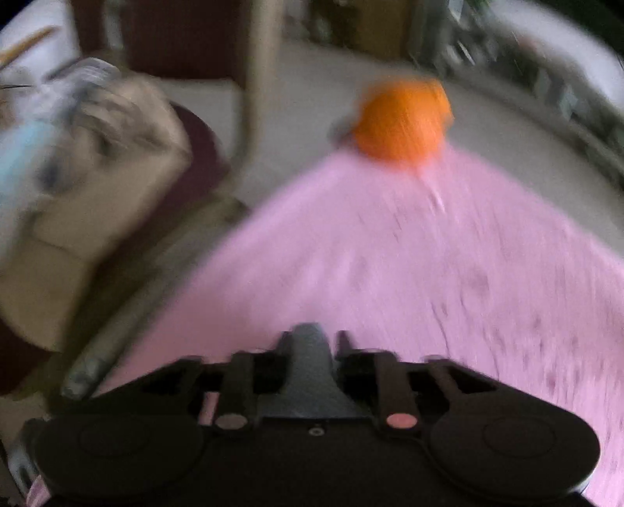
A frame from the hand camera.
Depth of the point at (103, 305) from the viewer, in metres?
The point at (103, 305) sits about 0.185 m away.
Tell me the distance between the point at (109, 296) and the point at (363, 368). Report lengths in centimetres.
Looks like 20.5 cm.
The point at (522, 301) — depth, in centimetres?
About 21.6 cm from the camera.
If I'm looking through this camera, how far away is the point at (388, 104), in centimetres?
About 25.3 cm.
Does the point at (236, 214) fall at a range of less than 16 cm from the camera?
Nope
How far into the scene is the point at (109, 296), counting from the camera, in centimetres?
Roughly 18.8 cm from the viewpoint.
